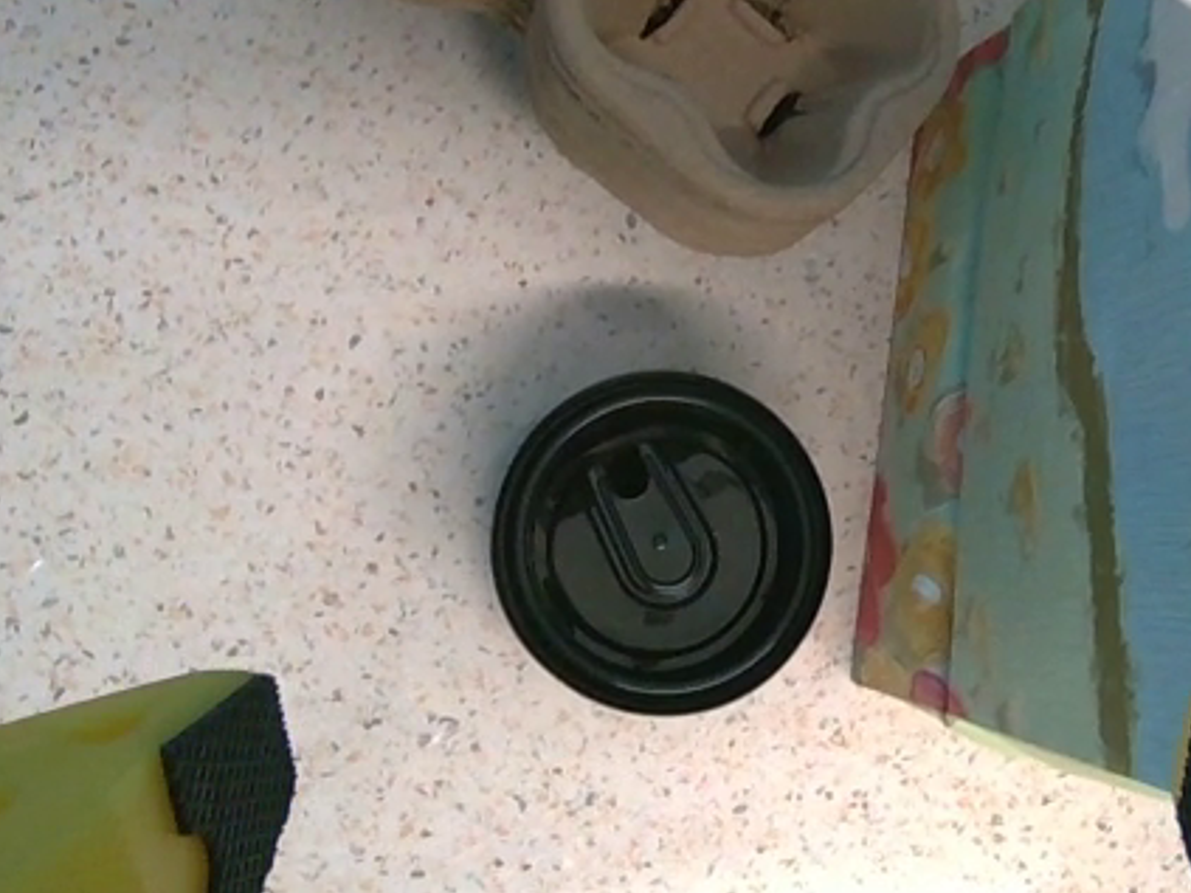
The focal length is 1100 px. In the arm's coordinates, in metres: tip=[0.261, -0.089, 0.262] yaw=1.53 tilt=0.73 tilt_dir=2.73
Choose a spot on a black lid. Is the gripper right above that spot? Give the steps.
Black lid: pixel (663, 511)
Going straight down, the gripper lands at: (472, 598)
Error right in the image ≈ 0.047 m
Error up in the image ≈ 0.026 m
Image right, in the arm's axes = (cos(yaw), sin(yaw)) = (cos(1.53), sin(1.53)) = (0.041, 0.999)
Image up, in the arm's axes = (-sin(yaw), cos(yaw)) = (-0.999, 0.041)
Move = error right × image right + error up × image up = 0.047 × (0.041, 0.999) + 0.026 × (-0.999, 0.041) = (-0.024, 0.048) m
New position = tip + move = (0.261, -0.089) + (-0.024, 0.048) = (0.237, -0.041) m
Distance to move = √((-0.024)² + 0.048²) = 0.054 m
Lined up (within 0.02 m)? 0.054 ≥ 0.02, so no
